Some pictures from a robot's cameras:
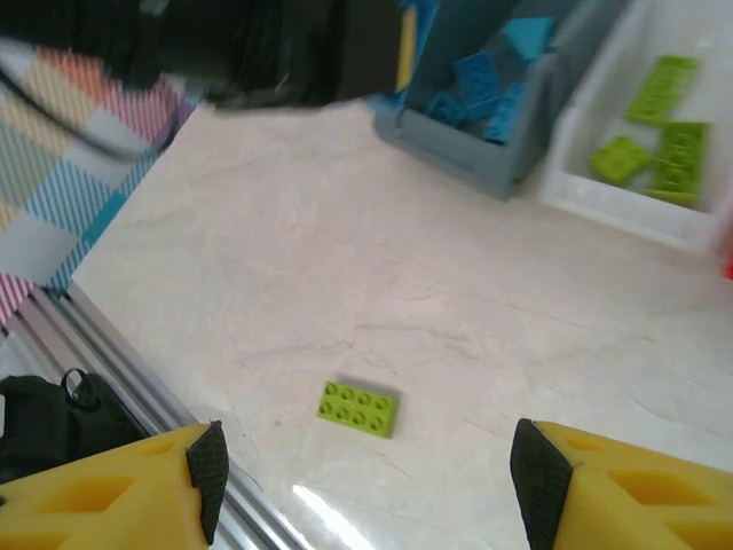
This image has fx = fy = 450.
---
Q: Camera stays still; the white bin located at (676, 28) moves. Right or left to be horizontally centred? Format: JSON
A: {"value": "left"}
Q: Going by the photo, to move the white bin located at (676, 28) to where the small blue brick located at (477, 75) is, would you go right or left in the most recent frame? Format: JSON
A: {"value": "left"}
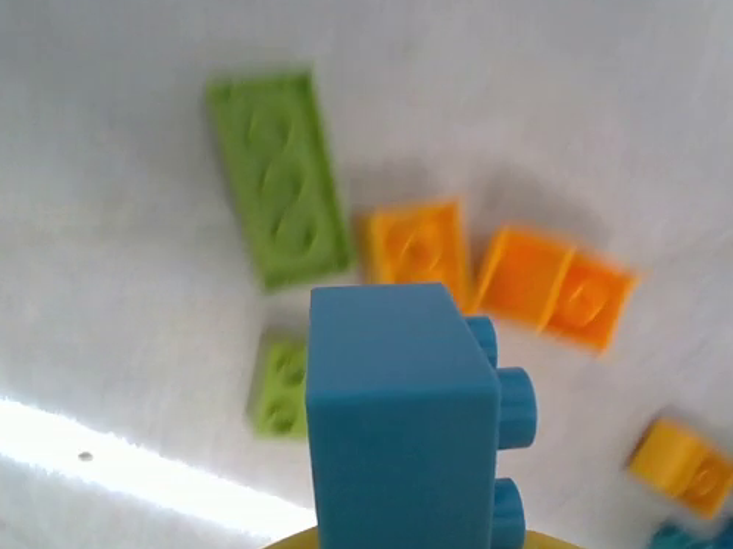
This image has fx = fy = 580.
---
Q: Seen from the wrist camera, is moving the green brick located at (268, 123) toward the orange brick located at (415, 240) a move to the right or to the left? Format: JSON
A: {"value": "right"}
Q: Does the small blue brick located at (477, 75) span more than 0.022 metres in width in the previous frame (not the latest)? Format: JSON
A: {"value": true}
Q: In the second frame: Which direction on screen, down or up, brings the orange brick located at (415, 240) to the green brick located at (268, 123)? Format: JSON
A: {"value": "up"}
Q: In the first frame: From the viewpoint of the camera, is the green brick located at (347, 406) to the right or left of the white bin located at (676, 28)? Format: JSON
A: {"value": "left"}
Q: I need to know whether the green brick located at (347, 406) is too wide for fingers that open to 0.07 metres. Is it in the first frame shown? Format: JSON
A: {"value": false}
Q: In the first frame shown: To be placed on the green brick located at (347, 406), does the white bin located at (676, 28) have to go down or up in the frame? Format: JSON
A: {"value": "down"}
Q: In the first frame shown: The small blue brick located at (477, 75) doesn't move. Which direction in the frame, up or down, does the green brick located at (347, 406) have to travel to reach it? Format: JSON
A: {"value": "up"}
